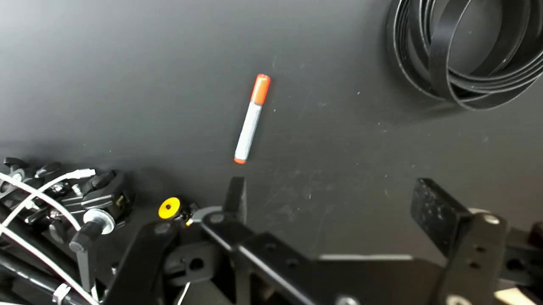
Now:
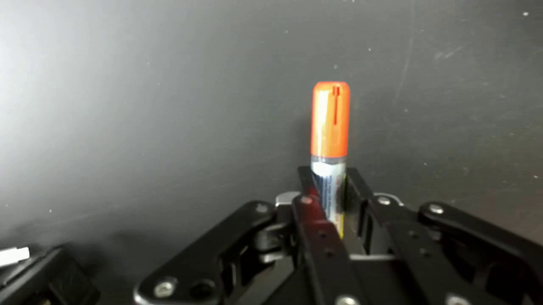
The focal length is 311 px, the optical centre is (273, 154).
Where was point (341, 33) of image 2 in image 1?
[278, 87]
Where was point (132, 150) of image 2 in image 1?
[164, 126]
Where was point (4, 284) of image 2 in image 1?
[94, 186]
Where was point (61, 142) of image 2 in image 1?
[125, 117]
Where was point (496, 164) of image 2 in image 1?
[341, 156]
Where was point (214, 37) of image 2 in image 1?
[217, 78]
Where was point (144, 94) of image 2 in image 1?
[176, 99]
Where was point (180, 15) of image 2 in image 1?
[202, 65]
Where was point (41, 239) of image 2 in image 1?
[101, 166]
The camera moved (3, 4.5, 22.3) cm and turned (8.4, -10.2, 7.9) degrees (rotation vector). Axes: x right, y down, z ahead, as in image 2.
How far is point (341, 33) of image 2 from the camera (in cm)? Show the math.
Match in image 1: (278, 87)
Lens distortion: small
Corrected for the turn = (278, 87) rotated by (-8.4, 10.2, -7.9) degrees = (327, 129)
Shift in y = 129 - 33 = 96 px
Pixels from centre = 129 - 154 = -25 px
Depth = (focal length * move down - pixels from centre * move ahead) / shift = (311 * 4.5 - (-25) * 22.3) / 96 = (1399.5 - (-557.5)) / 96 = 1957 / 96 = 20.4 cm
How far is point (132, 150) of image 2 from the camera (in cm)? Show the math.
Match in image 1: (164, 126)
Lens distortion: small
Corrected for the turn = (164, 126) rotated by (-8.4, 10.2, -7.9) degrees = (223, 183)
Shift in x = 223 - 132 = 91 px
Pixels from centre = 223 - 273 = -50 px
Depth = (focal length * move right - pixels from centre * move ahead) / shift = (311 * 3 - (-50) * 22.3) / 91 = (933 - (-1115)) / 91 = 2048 / 91 = 22.5 cm
